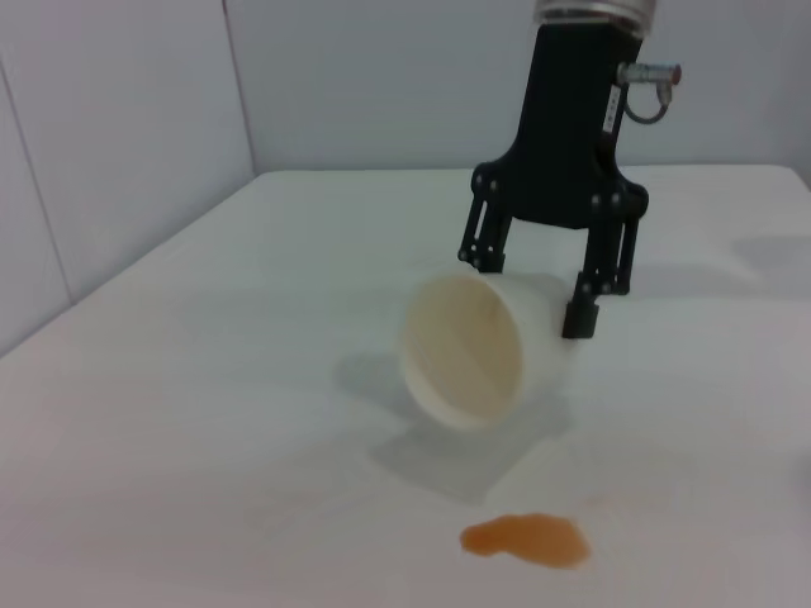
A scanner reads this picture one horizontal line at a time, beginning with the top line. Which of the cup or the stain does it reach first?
The cup.
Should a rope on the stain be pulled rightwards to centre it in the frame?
No.
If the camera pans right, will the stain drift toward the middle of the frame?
Yes.
